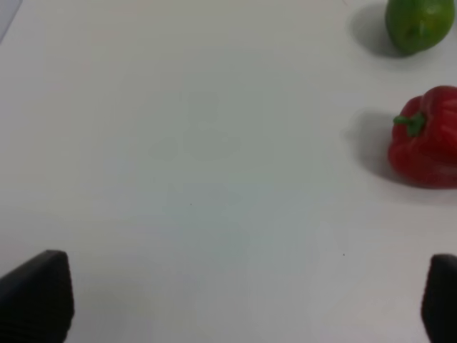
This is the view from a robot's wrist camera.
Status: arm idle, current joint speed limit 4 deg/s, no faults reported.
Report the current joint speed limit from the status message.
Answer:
The current joint speed limit is 4 deg/s.
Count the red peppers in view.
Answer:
One red pepper.
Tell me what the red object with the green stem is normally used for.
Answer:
It is normally used as food, eaten raw or cooked in dishes.
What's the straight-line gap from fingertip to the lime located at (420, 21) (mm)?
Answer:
383 mm.
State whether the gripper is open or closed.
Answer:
The gripper is open.
